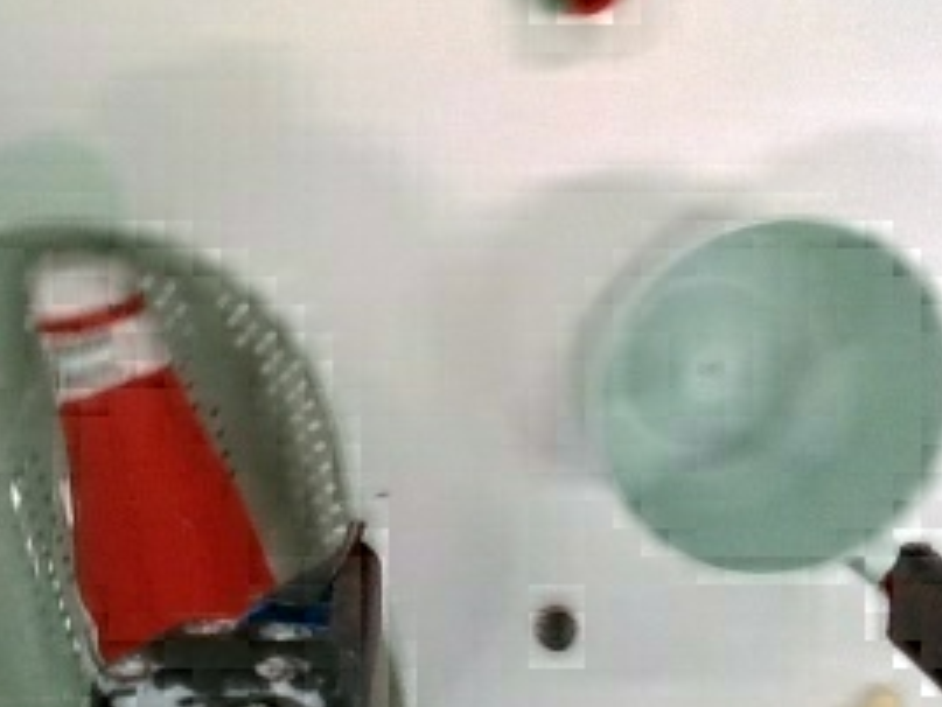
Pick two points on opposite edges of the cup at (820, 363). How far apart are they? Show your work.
Actual size ≈ 14.0 cm
Opposite edges: (632, 507), (930, 280)
Apparent size = √((930 − 632)² + (507 − 280)²) = 375 px
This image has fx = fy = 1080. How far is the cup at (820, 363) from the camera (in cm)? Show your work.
Depth = focal length × actual size / apparent size = 1080 × 14.0 / 375 = 40.3 cm
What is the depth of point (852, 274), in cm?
41.6
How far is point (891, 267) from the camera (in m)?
0.411
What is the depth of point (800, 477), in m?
0.417
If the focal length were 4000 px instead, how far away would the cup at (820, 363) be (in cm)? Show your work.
Depth = focal length × actual size / apparent size = 4000 × 14.0 / 375 = 149.3 cm
